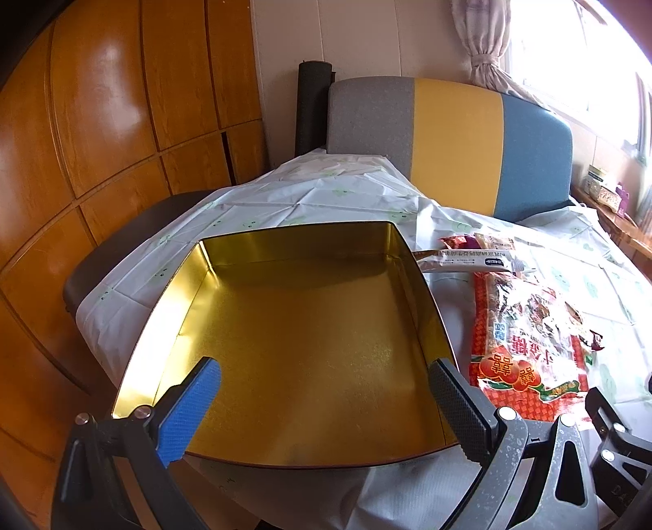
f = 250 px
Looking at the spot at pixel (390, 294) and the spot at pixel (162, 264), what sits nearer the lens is the spot at pixel (390, 294).
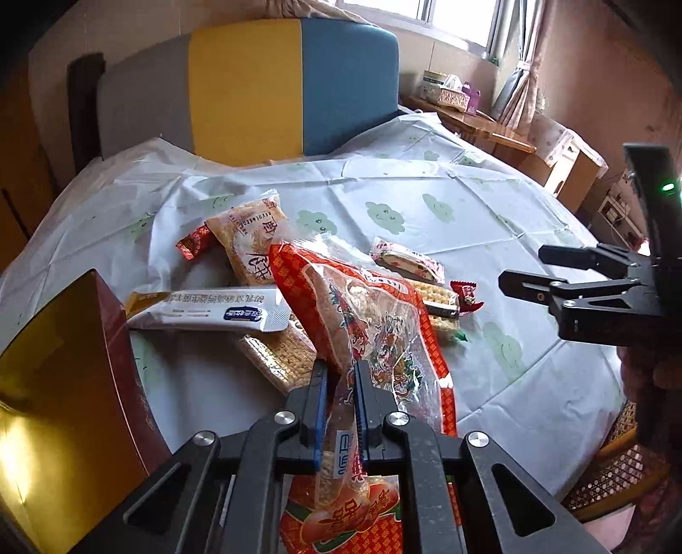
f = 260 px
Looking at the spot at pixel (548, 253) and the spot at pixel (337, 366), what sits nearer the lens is the spot at pixel (337, 366).
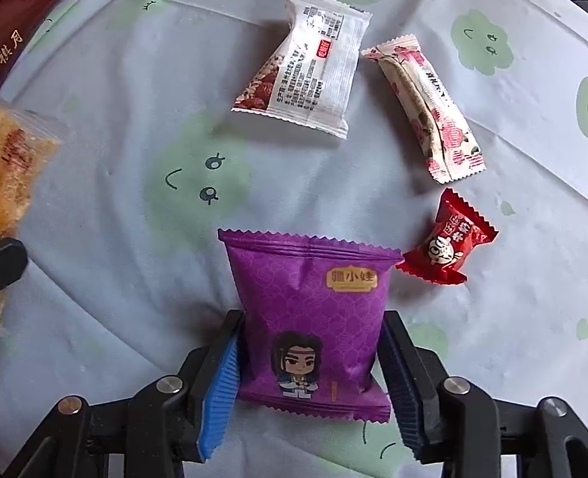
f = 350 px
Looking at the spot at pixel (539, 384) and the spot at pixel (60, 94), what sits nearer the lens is the spot at pixel (539, 384).
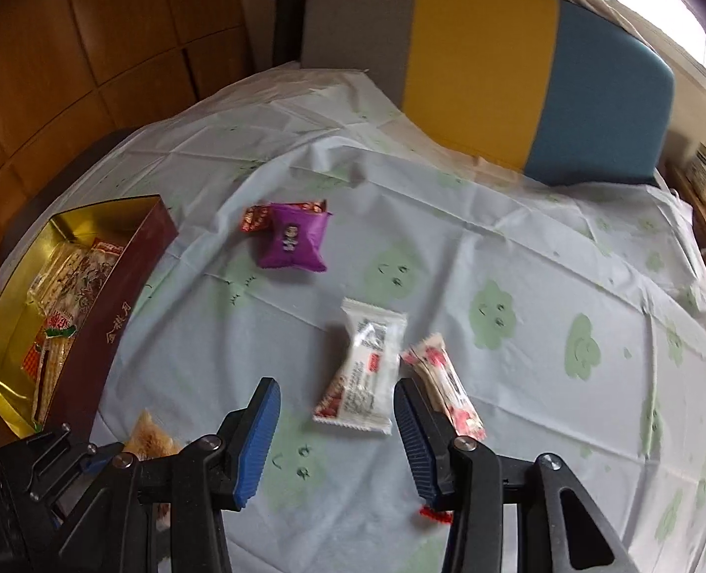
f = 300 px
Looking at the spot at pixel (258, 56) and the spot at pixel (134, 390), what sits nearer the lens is the spot at pixel (134, 390).
